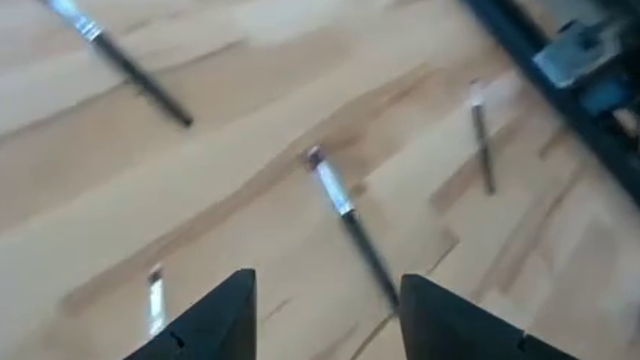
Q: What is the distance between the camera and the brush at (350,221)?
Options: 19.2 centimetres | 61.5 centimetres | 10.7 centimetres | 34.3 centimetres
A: 34.3 centimetres
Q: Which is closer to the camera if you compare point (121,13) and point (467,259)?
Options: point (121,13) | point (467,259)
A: point (121,13)
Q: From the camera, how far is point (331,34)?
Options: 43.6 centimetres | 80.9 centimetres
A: 43.6 centimetres
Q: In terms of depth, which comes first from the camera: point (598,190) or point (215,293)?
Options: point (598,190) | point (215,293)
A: point (215,293)
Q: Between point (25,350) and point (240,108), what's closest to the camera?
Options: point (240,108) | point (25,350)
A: point (25,350)
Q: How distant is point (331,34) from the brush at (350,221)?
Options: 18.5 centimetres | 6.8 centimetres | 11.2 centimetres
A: 18.5 centimetres
